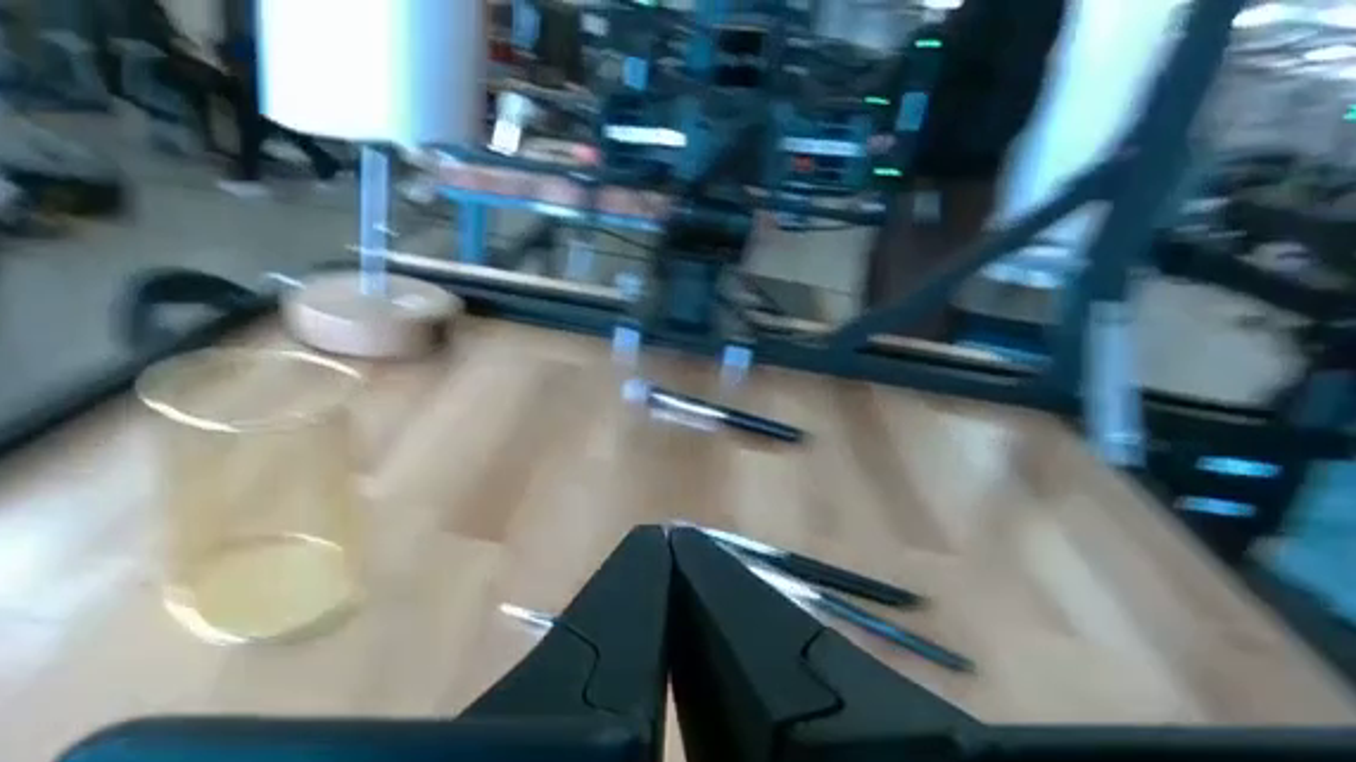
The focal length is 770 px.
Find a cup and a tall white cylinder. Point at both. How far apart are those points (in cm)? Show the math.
Cup: pixel (260, 523), depth ≈ 30.7 cm
Tall white cylinder: pixel (371, 62), depth ≈ 52.7 cm
Offset in the image plane ≈ 29.3 cm
Depth offset = 52.7 - 30.7 = 22.0 cm
Total distance = √(offset in the image plane² + depth offset²) = √(29.3² + 22.0²) = 36.6 cm
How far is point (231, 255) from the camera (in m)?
3.50
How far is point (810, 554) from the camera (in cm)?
44.7
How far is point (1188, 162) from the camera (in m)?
0.65
